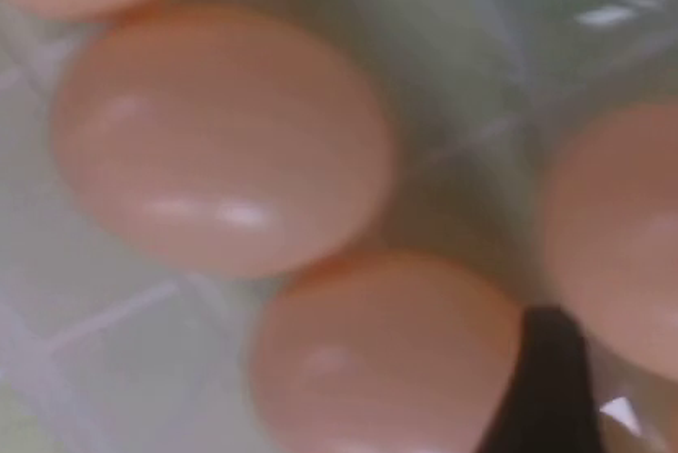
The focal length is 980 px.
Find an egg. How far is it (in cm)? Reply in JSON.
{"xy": [221, 139], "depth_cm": 14.9}
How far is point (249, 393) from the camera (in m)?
0.169
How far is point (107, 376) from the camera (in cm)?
20.7
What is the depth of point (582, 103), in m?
0.184
